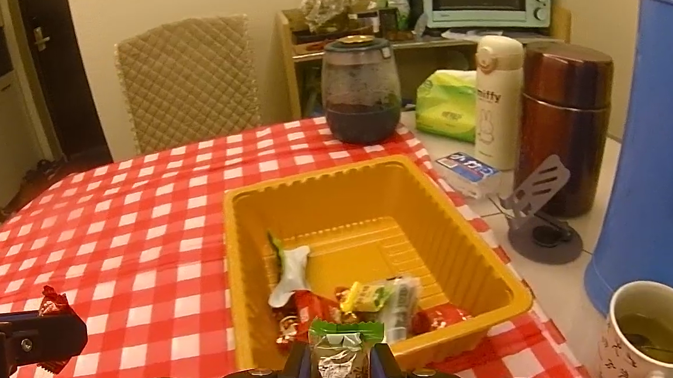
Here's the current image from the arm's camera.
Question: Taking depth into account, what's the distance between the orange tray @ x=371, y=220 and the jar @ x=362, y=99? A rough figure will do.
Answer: 23 cm.

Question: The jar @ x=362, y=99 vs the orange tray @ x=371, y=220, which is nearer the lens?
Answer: The orange tray.

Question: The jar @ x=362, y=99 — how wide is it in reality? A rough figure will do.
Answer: 12 cm.

